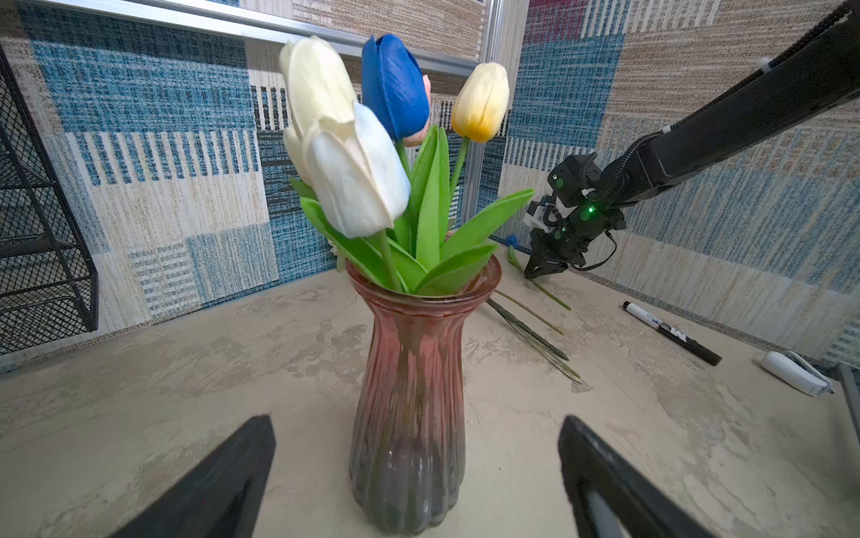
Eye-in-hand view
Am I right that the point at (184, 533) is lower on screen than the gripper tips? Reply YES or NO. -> YES.
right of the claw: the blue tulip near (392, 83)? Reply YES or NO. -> NO
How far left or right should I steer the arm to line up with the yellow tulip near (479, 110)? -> 1.6 inches right to line up with the yellow tulip near (479, 110).
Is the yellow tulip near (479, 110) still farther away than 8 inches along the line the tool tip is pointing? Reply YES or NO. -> NO
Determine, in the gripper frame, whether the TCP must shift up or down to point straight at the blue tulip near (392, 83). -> In the tool frame, pointing straight at the blue tulip near (392, 83) requires the gripper to move up.
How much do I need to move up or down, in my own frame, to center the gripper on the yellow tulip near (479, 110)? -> 3.2 inches up relative to the gripper axis.
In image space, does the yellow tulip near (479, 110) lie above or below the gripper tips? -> The yellow tulip near (479, 110) appears above the gripper tips in the photo.
